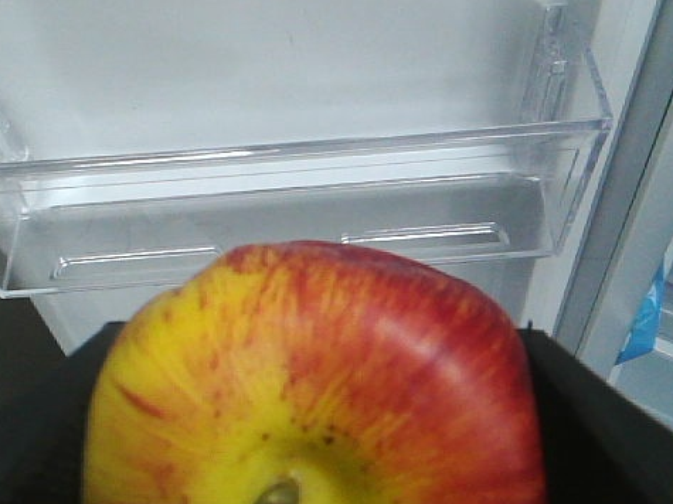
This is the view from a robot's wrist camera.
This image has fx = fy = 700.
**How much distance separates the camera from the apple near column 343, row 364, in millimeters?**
about 91 millimeters

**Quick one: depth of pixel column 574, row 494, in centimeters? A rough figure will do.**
about 9 centimeters

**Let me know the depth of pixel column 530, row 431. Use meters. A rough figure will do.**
about 0.09 meters

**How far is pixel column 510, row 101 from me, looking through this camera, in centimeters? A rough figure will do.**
about 32 centimeters

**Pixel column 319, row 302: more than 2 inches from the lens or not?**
yes

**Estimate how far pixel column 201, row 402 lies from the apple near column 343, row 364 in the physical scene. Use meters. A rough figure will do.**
about 0.02 meters

